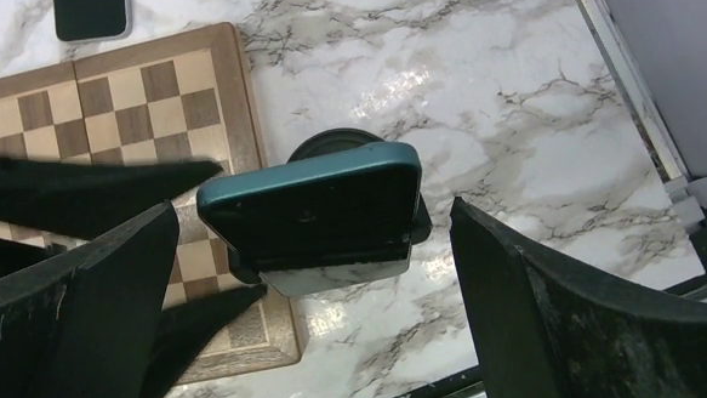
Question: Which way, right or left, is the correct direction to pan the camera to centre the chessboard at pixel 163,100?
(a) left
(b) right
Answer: (a) left

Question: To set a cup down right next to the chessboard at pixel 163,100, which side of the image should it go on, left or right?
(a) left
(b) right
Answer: (a) left

